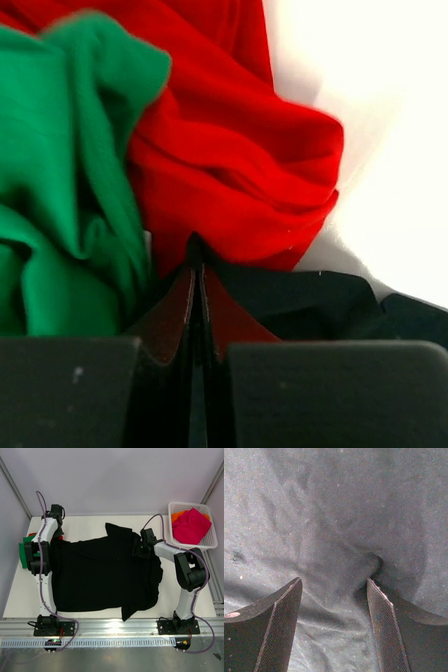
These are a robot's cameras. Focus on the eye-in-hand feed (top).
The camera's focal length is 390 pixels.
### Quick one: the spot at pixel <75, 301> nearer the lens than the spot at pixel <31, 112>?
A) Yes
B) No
B) No

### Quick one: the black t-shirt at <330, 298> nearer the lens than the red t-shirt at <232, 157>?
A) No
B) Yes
A) No

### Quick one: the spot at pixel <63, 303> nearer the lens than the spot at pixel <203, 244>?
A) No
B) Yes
B) Yes

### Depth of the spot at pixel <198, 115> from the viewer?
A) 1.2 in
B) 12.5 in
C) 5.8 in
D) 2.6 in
C) 5.8 in

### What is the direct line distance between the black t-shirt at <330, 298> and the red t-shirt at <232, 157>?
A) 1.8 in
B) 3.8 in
B) 3.8 in

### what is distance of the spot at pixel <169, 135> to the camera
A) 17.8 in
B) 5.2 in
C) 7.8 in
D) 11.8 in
B) 5.2 in

